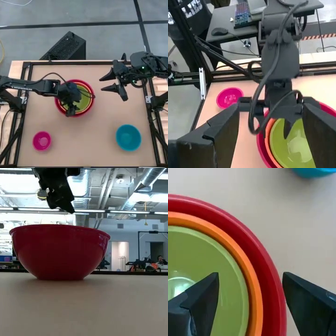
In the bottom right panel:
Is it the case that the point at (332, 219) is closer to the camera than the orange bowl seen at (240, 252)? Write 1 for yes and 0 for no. 0
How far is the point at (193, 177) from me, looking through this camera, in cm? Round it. 30
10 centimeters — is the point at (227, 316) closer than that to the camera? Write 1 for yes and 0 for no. 0
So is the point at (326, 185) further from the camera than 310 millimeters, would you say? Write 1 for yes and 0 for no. 1
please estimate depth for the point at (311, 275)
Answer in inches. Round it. 13
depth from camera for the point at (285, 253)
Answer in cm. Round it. 32
